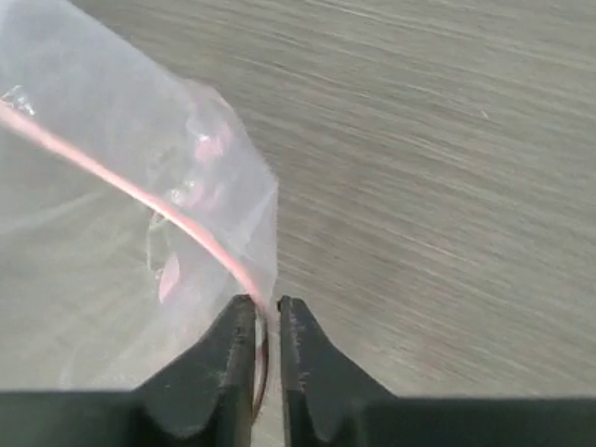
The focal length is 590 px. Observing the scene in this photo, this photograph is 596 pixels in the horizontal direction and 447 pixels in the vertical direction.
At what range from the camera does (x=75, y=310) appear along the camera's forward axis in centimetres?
49.6

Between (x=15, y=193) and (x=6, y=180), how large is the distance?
0.067ft

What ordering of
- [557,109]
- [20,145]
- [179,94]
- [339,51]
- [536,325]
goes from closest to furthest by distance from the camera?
[536,325], [557,109], [339,51], [179,94], [20,145]

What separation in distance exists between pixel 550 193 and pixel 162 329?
1.000 ft

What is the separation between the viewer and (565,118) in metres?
0.406

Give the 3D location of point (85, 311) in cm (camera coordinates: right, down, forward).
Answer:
(-18.2, 7.6, 49.3)

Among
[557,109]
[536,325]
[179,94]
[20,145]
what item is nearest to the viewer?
[536,325]

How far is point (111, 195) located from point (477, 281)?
1.049ft

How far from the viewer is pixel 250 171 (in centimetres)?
47.5

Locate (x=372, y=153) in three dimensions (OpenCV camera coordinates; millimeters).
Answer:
(56, -52, 443)

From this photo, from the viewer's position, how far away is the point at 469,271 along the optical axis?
0.396 meters

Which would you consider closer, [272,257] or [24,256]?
[272,257]

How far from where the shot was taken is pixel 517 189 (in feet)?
1.318

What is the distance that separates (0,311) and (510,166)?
450 millimetres

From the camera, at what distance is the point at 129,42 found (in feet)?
1.824

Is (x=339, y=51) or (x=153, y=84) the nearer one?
(x=339, y=51)

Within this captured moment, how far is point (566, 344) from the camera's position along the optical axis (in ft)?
1.195

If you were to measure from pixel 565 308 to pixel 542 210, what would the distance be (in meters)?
0.066

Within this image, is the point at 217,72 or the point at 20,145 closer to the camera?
the point at 217,72

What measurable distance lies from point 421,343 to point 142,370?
221mm

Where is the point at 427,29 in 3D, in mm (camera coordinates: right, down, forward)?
(100, -150, 459)

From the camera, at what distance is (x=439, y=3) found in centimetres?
46.2

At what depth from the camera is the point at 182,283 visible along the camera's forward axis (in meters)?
0.471
